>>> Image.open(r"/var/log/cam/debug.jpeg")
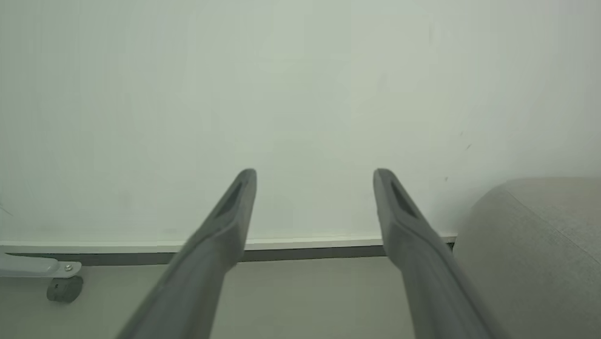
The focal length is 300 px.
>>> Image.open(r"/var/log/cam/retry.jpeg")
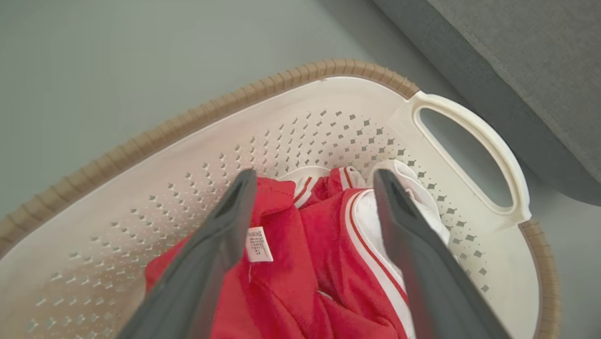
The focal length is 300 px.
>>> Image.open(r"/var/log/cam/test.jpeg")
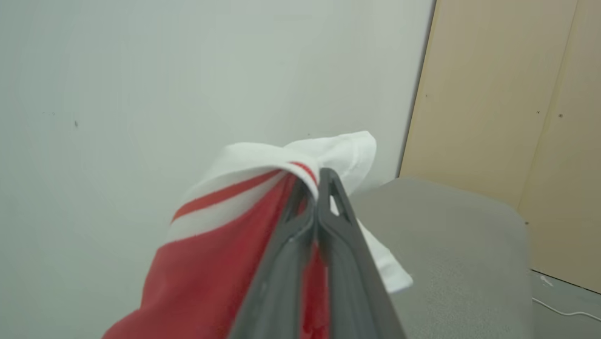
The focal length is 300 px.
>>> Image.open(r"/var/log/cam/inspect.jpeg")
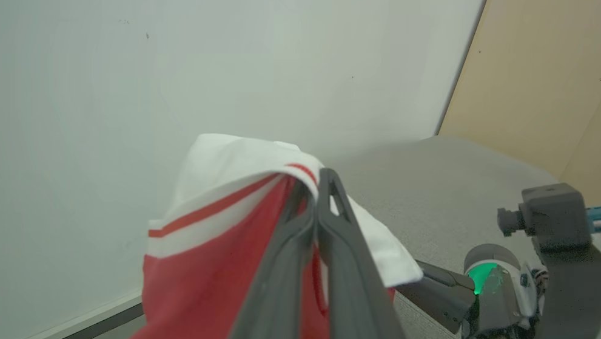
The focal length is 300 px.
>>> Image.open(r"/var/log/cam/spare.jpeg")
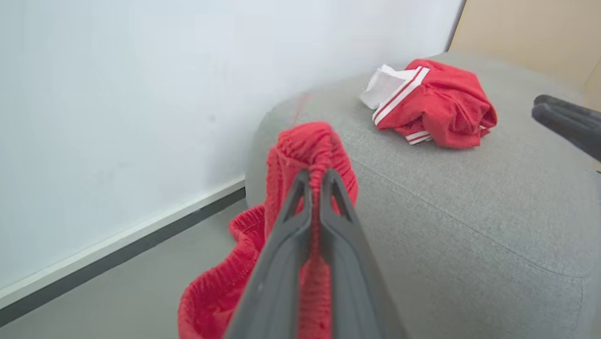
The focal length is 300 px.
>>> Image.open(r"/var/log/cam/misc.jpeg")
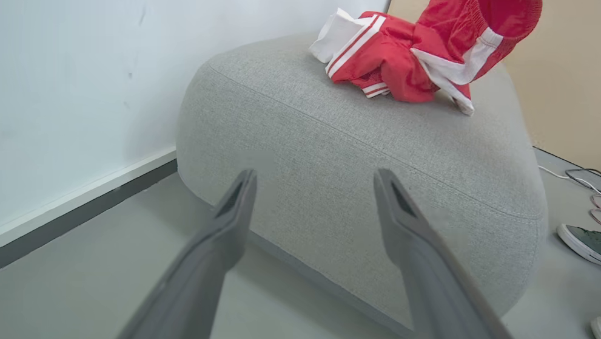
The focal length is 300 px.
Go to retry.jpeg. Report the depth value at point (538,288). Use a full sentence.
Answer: The distance from the camera to point (538,288) comes out to 18.0 cm.
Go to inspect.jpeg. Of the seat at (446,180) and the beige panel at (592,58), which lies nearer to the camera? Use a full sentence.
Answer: Of the beige panel at (592,58) and the seat at (446,180), the one nearer the lens is the seat.
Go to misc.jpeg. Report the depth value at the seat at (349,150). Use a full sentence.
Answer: Along the camera's viewing axis, the seat at (349,150) is 35.9 cm out.
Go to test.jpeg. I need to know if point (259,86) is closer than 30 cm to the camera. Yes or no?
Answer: no
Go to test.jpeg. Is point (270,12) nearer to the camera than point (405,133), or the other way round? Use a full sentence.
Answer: For point (405,133) versus point (270,12), closer to the camera is point (270,12).
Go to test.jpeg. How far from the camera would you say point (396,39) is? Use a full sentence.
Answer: Looking through the camera, point (396,39) is about 114.2 cm away.
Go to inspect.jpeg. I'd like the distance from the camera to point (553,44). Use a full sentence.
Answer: Seen from the camera, point (553,44) lies at a depth of 109.6 cm.
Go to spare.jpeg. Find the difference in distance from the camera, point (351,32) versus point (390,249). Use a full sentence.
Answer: From the viewpoint, point (351,32) is farther than point (390,249) by approximately 39.0 cm.
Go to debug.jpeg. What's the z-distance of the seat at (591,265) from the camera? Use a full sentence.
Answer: In camera coordinates, the seat at (591,265) has a depth of 40.8 cm.
